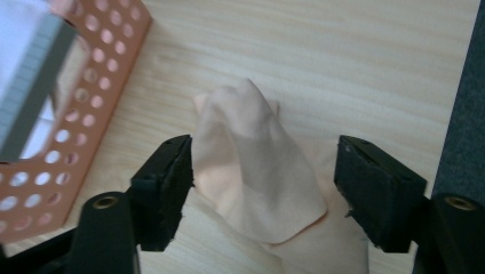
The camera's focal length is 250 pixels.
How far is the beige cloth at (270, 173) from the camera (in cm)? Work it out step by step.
Actual size ~ 14.8 cm
Edges: (198, 112), (367, 254)
Size in the image = sqrt((367 - 198)**2 + (254 - 112)**2) = 221 px
Distance = focal length * actual size / size in the image = 250 * 14.8 / 221 = 16.7 cm
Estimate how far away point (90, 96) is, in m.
0.174
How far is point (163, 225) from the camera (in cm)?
7.0
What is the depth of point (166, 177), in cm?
7.2
